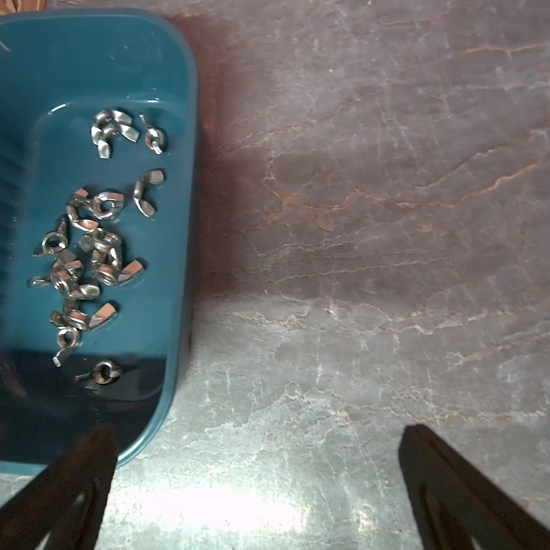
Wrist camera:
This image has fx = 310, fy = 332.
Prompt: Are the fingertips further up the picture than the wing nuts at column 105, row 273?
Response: No.

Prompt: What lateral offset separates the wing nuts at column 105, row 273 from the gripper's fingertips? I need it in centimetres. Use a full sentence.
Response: Relative to the jaws, the side-to-side position of the wing nuts at column 105, row 273 is 10.6 cm left.

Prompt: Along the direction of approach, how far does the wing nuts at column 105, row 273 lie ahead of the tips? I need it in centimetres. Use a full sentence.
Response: Along the gripper's pointing direction, the wing nuts at column 105, row 273 lie ahead of the fingertips by 13.1 cm.

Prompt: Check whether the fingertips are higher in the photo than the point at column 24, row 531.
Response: Yes.

